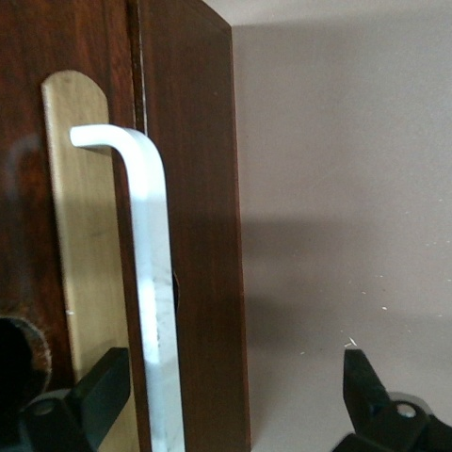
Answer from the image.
how do i move the hand so it points straight at the handle bar at (154, 283), left/right and up/down
No need to be exact.
Correction is 27 mm left and 46 mm up.
